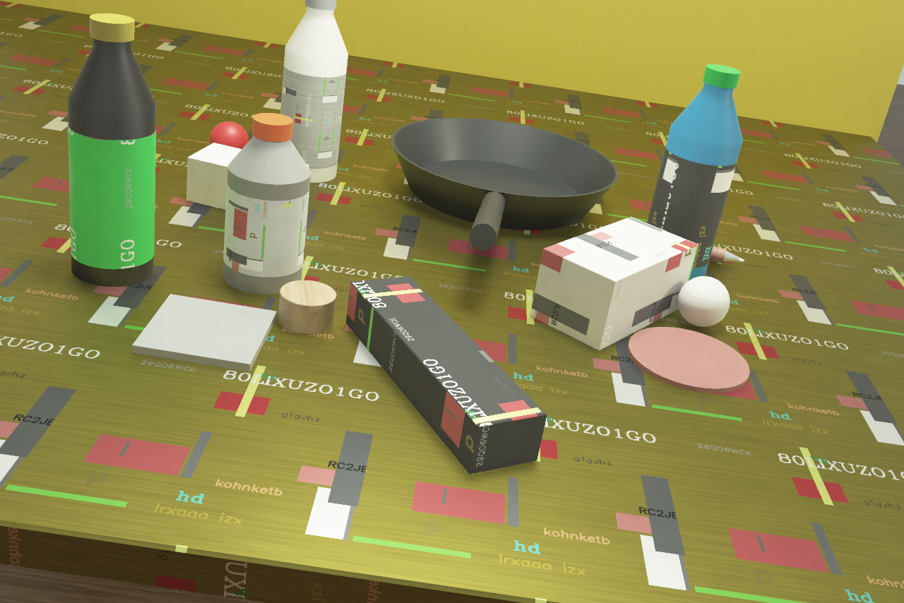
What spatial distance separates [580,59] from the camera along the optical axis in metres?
1.525

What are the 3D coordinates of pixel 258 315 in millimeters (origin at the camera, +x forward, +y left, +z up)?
(763, 145, -10)

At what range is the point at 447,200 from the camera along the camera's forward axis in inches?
39.38

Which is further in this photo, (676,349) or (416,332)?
(676,349)

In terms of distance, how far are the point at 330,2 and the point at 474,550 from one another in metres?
0.605

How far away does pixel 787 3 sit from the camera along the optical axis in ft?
4.839

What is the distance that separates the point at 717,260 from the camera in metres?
1.001

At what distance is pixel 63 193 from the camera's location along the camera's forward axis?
92.8 centimetres

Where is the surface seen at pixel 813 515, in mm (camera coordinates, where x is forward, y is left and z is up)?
(646, -228, -135)

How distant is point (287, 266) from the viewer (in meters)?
0.806

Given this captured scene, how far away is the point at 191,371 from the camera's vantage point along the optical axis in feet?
2.272

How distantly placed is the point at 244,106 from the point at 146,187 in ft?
1.621

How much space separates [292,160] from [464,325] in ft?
0.606

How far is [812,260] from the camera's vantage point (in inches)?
41.30

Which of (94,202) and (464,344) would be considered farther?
(94,202)

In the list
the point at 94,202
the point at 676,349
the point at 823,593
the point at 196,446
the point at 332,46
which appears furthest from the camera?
the point at 332,46

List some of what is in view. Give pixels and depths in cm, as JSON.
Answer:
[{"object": "cylinder", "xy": [306, 306], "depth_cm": 74.9}, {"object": "box", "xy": [445, 375], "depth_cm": 66.3}]

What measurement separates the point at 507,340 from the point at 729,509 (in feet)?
0.747
